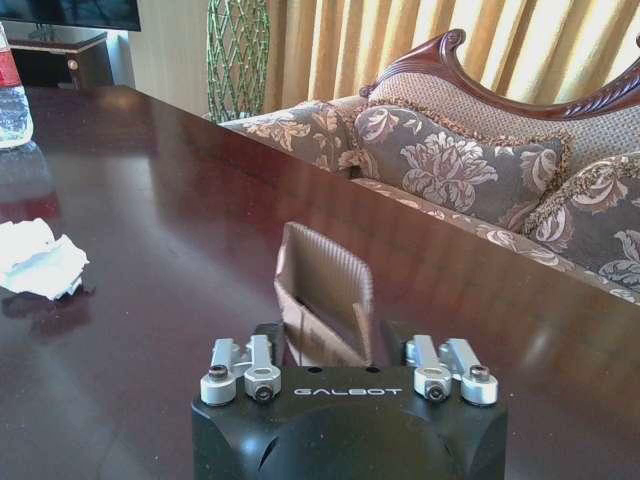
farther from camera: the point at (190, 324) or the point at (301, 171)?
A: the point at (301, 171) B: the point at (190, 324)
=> A: the point at (301, 171)
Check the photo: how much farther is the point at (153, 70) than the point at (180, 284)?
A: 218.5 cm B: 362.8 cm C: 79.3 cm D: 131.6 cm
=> A: 218.5 cm
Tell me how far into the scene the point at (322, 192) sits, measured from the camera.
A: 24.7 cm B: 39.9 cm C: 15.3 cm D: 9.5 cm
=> B: 39.9 cm
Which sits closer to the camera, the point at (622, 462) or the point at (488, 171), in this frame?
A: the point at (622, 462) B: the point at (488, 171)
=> A: the point at (622, 462)
